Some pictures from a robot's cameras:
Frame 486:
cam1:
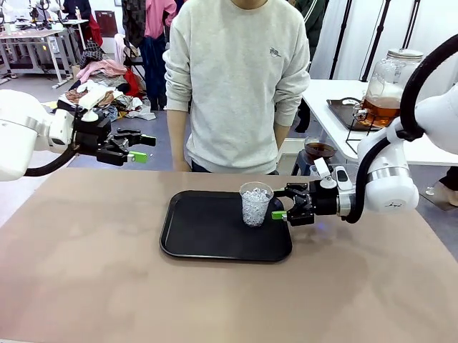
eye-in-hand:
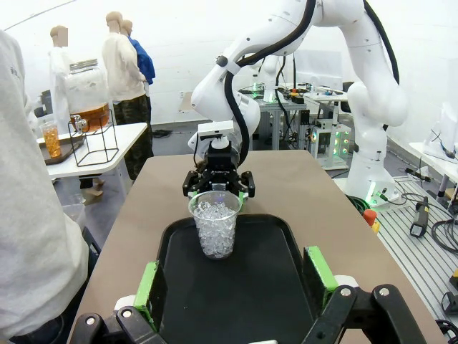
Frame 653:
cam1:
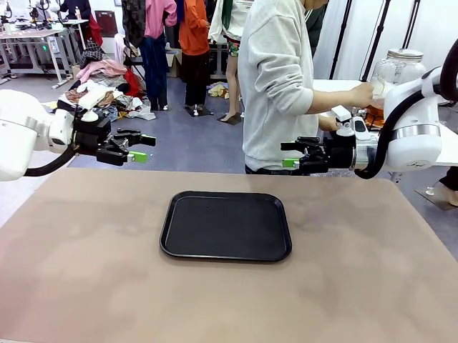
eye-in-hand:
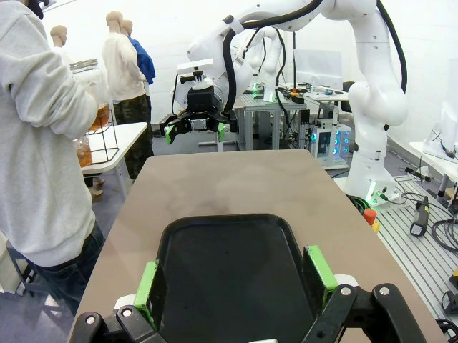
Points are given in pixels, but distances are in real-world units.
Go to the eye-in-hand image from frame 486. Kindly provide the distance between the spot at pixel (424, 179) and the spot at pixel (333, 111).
1.46 m
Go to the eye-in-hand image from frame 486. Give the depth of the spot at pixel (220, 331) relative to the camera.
0.34 m
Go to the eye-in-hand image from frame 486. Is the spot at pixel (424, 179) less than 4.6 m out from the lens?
yes
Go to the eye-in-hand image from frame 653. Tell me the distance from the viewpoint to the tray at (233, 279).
0.42 m
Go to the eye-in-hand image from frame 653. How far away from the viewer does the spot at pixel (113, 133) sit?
1.13 m
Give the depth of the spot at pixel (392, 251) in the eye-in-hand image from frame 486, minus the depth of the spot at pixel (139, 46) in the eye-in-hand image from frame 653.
-1.62 m
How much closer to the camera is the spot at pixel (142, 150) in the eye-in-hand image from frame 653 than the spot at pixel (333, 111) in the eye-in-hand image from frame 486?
0.53 m
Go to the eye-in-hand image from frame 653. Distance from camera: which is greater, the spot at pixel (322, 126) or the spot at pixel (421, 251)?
the spot at pixel (322, 126)
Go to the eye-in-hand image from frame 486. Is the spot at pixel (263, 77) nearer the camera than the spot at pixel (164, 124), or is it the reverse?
the spot at pixel (263, 77)
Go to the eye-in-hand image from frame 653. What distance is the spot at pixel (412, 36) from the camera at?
2.30 m
